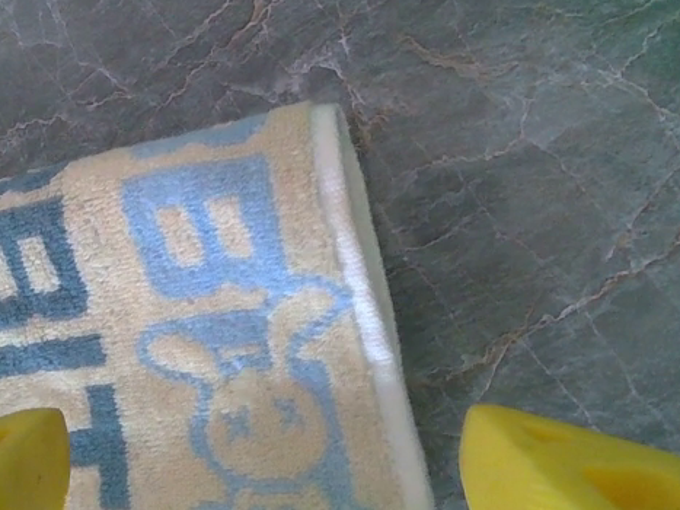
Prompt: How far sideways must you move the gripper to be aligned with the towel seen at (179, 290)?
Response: 22 mm left

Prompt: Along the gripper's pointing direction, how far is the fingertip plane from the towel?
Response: 59 mm

